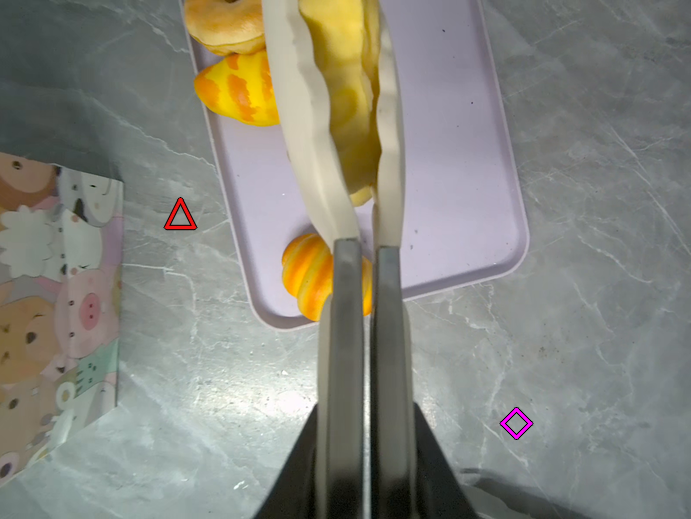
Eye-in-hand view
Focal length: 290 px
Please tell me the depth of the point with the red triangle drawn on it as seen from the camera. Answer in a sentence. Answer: The z-distance from the camera to the point with the red triangle drawn on it is 29.4cm.
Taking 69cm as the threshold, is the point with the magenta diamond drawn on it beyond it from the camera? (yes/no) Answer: no
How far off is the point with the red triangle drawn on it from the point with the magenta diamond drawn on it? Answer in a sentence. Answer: Measured in 3D, the distance from the point with the magenta diamond drawn on it to the point with the red triangle drawn on it is 38.2cm.
